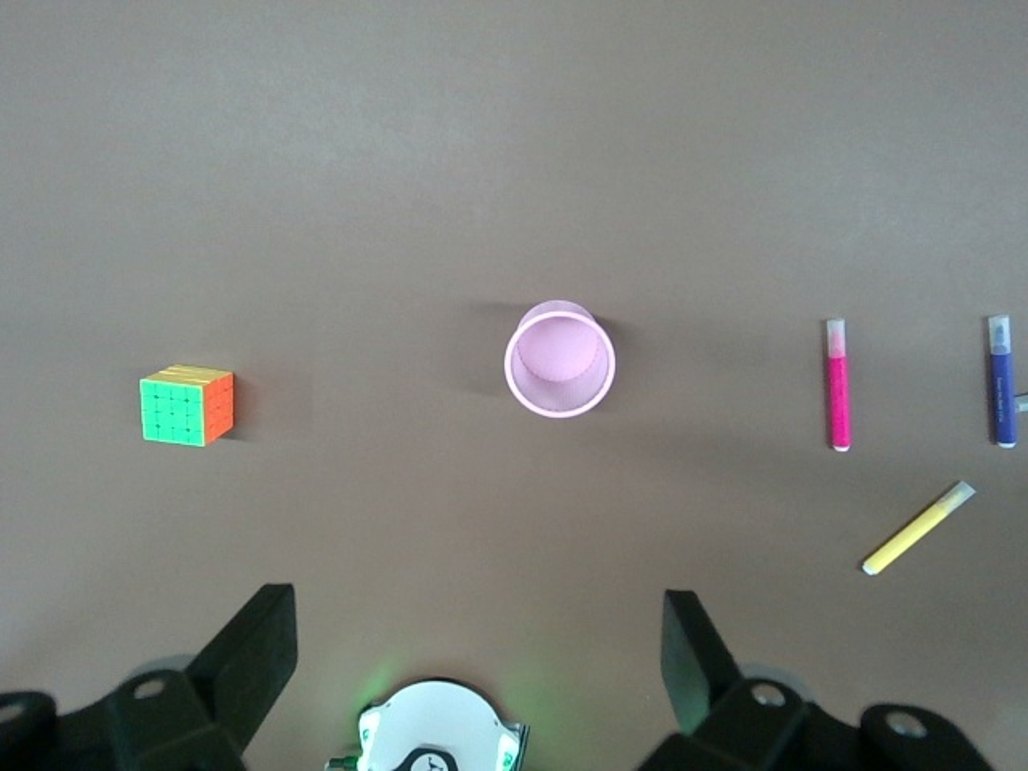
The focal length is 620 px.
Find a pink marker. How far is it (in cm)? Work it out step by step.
Pixel: (837, 325)
Opposite edges: (835, 320), (841, 450)
Apparent span = √((841 - 835)² + (450 - 320)²) = 130 px
Real span ≈ 12.9 cm
Depth = focal length · real span / apparent span = 620 · 12.9 / 130 = 61.5 cm
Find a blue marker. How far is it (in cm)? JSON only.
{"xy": [1004, 413], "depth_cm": 59.3}
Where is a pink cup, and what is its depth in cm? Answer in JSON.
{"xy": [558, 365], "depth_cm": 60.0}
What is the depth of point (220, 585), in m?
0.695
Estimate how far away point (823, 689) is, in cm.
69.5
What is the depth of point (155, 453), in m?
0.655
